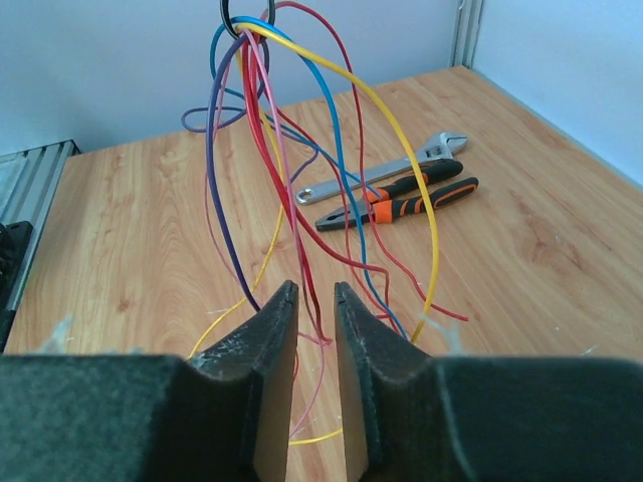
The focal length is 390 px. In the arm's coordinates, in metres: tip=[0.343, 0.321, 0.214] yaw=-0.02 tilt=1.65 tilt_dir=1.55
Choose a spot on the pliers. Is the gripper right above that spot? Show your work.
Pliers: at (387, 208)
Where the gripper would land: (331, 453)
Gap right in the image ≈ 0.070 m
Gap up in the image ≈ 0.243 m
Image right, in the arm's axes = (cos(yaw), sin(yaw)) = (cos(-0.02), sin(-0.02)) = (1.000, -0.020)
Image up, in the arm's axes = (-sin(yaw), cos(yaw)) = (0.020, 1.000)
Move = gap right × image right + gap up × image up = 0.070 × (1.000, -0.020) + 0.243 × (0.020, 1.000) = (0.075, 0.242) m
New position = tip + move = (0.343, 0.321) + (0.075, 0.242) = (0.418, 0.563) m
Length of the move = √(0.075² + 0.242²) = 0.253 m
Lined up (within 0.02 m)? 0.253 ≥ 0.02, so no
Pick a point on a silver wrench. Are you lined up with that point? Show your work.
Silver wrench: at (443, 145)
Where the gripper would land: (331, 453)
Gap right in the image ≈ 0.160 m
Gap up in the image ≈ 0.366 m
Image right, in the arm's axes = (cos(yaw), sin(yaw)) = (cos(-0.02), sin(-0.02)) = (1.000, -0.020)
Image up, in the arm's axes = (-sin(yaw), cos(yaw)) = (0.020, 1.000)
Move = gap right × image right + gap up × image up = 0.160 × (1.000, -0.020) + 0.366 × (0.020, 1.000) = (0.167, 0.363) m
New position = tip + move = (0.343, 0.321) + (0.167, 0.363) = (0.510, 0.684) m
Length of the move = √(0.167² + 0.363²) = 0.400 m
Lined up (within 0.02 m)? 0.400 ≥ 0.02, so no
